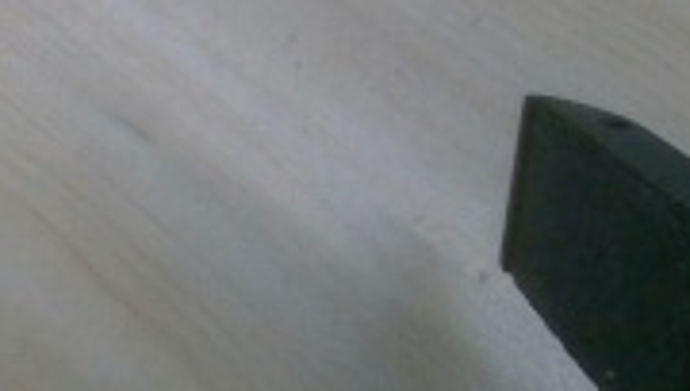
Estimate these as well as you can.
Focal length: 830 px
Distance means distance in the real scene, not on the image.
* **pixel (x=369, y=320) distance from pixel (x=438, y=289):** 1.2 centimetres
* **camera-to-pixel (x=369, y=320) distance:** 13.2 centimetres
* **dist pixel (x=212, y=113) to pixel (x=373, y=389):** 4.9 centimetres
